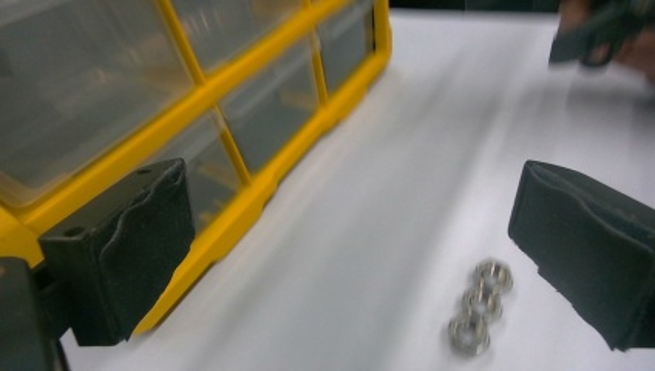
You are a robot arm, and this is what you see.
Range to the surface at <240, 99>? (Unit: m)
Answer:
About 0.234 metres
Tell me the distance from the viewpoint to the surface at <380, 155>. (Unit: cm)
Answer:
About 32.2 centimetres
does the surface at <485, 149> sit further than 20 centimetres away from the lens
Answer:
Yep
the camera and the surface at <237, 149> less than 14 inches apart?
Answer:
Yep
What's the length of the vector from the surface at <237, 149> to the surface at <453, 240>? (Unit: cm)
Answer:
About 17.6 centimetres
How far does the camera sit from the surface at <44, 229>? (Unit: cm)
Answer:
About 15.6 centimetres
